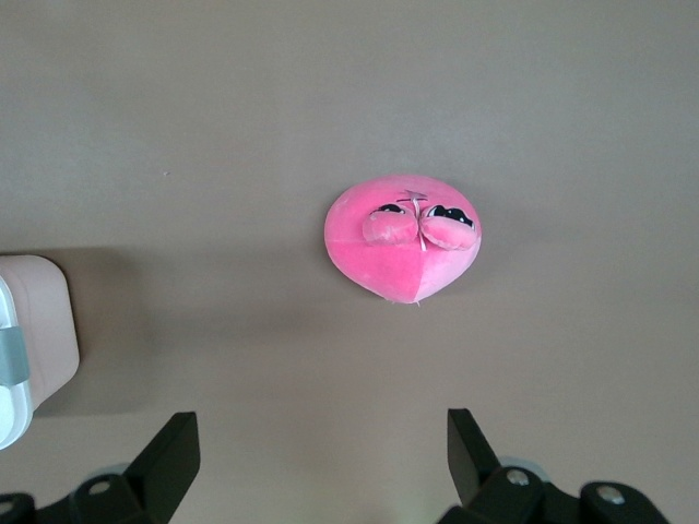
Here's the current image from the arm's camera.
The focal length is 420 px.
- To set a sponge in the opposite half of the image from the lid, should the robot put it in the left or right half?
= right
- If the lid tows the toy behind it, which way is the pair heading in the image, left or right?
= left
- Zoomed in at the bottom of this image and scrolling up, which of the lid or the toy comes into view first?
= the lid
